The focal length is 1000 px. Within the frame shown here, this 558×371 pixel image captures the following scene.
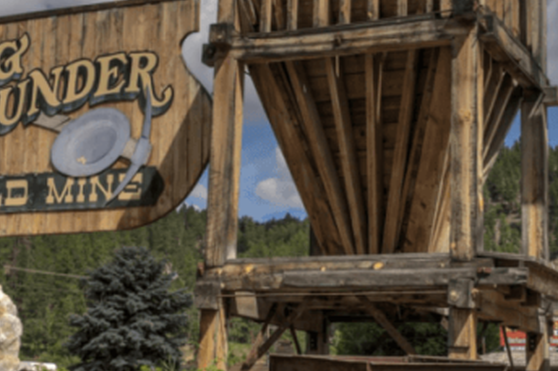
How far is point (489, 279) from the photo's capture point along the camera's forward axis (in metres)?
12.6

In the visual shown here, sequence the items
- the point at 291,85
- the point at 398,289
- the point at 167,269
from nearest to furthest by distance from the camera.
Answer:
1. the point at 398,289
2. the point at 291,85
3. the point at 167,269

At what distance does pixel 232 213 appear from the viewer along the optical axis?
1415 centimetres

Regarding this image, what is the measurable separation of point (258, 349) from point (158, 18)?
5.69m

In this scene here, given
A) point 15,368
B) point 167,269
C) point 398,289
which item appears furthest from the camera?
point 167,269

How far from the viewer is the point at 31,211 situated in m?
15.4

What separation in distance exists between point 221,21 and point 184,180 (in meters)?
2.38

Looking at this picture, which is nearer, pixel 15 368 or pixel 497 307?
pixel 15 368

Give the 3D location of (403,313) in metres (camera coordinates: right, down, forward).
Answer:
(2.27, 2.33, 18.50)

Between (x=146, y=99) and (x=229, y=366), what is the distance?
431 cm

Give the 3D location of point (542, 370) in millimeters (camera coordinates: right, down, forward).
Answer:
(4136, 2888, 15958)

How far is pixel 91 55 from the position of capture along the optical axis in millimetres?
15484

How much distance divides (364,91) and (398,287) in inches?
162

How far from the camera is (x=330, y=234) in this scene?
17.9m

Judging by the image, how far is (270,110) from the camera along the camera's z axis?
1616 cm

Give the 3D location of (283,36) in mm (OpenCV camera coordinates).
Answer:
(58, -2135, 14167)

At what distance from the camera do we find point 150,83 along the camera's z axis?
1500 cm

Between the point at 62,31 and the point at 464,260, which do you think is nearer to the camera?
the point at 464,260

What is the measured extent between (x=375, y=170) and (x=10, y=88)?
6031 mm

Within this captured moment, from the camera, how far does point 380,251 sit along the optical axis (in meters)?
17.3

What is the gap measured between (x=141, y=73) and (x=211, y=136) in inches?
66.8

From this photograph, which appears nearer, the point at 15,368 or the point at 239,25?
the point at 15,368

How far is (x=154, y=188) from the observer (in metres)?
14.7
